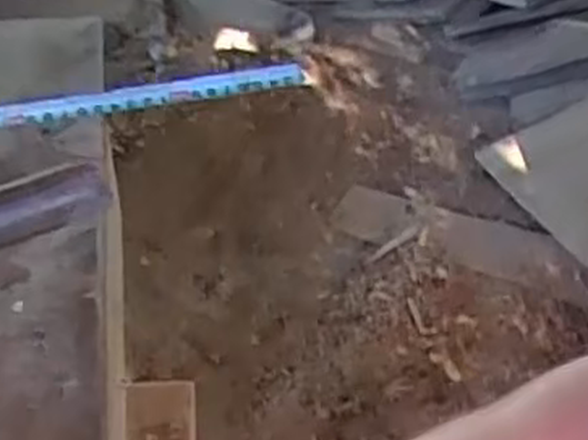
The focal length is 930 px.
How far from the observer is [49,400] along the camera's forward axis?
15.52 inches

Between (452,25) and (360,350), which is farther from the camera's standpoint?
(452,25)

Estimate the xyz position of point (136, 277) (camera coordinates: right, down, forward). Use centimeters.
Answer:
(-26.5, 9.7, 156.5)

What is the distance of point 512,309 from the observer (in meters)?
1.43

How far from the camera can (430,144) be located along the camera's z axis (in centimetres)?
178.3

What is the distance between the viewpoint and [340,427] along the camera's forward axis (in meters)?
1.24

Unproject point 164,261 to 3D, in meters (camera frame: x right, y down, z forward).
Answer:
(-0.211, 0.067, 1.512)

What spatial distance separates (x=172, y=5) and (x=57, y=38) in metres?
1.54

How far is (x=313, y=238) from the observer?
5.182 ft

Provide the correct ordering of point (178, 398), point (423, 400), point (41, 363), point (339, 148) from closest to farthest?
point (41, 363) < point (178, 398) < point (423, 400) < point (339, 148)

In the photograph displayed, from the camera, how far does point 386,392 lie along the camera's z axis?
128.0 centimetres

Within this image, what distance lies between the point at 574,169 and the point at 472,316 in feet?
1.13

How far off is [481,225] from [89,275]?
1.20 meters

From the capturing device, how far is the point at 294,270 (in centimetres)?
154.8

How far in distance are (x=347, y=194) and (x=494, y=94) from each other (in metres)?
0.42

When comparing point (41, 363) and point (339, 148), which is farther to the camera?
point (339, 148)

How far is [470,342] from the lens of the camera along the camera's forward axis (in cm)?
139.0

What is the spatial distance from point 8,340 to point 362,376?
36.67 inches

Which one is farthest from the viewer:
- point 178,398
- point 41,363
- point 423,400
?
point 423,400

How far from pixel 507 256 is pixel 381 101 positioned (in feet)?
1.65

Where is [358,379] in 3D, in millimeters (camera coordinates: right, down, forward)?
(91, 224, 1306)

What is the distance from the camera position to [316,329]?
148.5 centimetres

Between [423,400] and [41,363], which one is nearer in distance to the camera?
[41,363]
